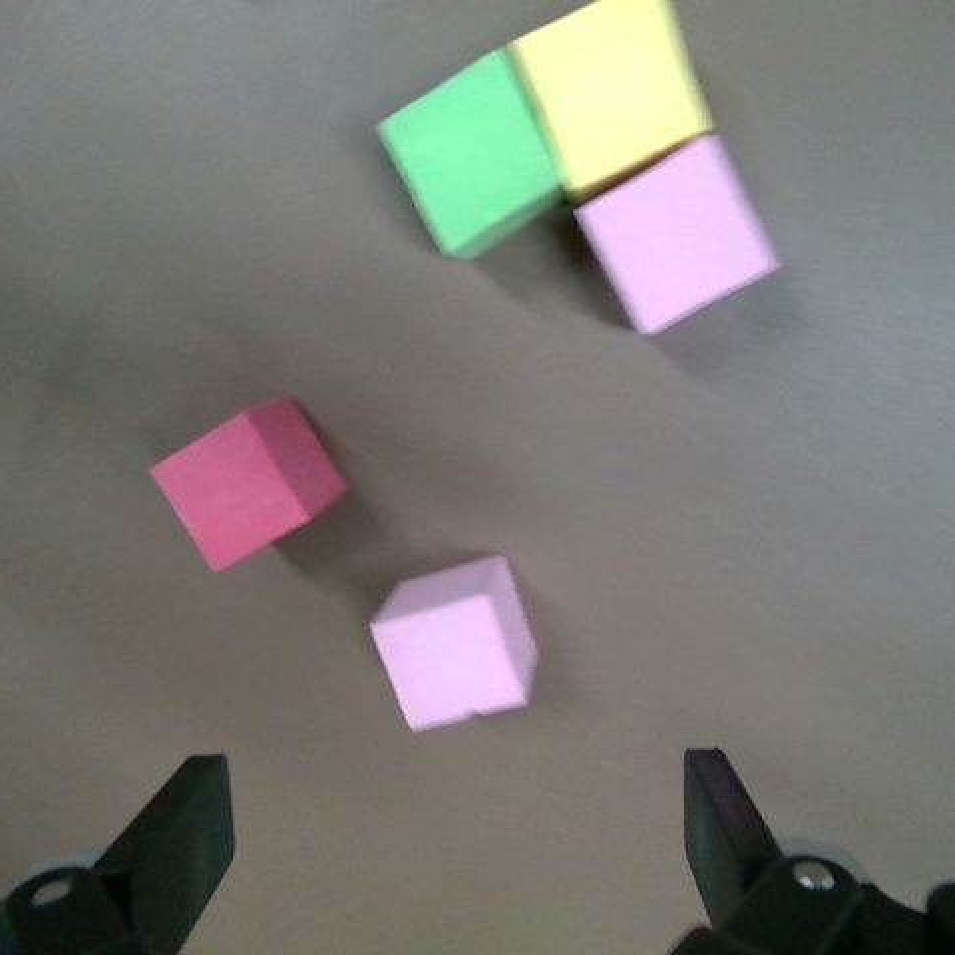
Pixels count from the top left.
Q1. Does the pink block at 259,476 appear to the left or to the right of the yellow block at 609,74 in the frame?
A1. left

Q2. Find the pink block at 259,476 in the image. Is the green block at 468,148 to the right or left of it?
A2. right

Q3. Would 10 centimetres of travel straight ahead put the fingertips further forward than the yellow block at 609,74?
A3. no

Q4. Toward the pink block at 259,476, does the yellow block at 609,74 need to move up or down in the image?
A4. down

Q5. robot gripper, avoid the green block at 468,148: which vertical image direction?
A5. down

